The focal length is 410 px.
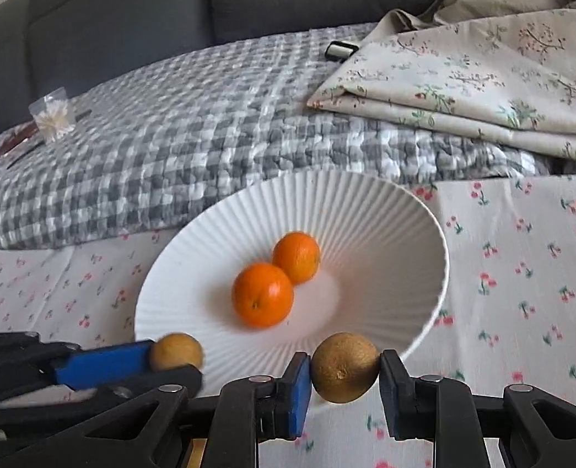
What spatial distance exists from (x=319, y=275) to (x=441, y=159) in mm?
143

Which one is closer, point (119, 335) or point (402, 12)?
point (119, 335)

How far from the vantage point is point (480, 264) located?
0.887 ft

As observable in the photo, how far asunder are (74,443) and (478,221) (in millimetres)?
297

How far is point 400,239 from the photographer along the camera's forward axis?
0.892 feet

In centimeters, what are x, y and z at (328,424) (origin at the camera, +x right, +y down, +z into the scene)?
(2.1, 10.9, 21.9)

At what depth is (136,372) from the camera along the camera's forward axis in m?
0.186

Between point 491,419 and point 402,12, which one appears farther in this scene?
point 402,12

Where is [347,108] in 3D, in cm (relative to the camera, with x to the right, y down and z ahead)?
(5.4, -11.9, 37.6)

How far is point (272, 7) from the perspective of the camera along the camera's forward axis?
0.734m

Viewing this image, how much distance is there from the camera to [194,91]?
1.864 feet

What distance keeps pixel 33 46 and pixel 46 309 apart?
0.949 metres

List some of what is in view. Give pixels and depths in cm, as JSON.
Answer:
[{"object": "white ribbed plate", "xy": [389, 234], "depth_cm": 28.2}]

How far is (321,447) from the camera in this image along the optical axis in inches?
8.20

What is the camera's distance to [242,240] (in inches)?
13.21

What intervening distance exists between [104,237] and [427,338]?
14.01 inches

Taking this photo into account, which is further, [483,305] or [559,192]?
[559,192]

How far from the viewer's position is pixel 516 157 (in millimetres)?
302
